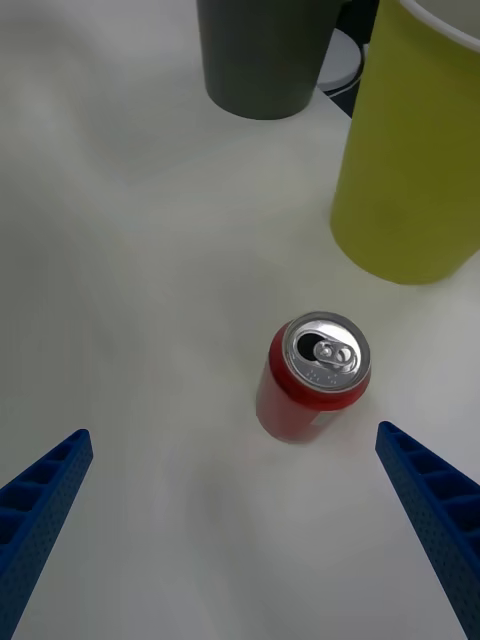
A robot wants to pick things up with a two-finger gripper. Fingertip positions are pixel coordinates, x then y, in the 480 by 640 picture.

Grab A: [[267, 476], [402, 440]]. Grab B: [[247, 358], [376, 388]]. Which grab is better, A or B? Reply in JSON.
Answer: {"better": "B", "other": "misses"}

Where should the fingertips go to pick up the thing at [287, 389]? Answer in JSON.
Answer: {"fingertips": [[256, 338], [370, 410]]}

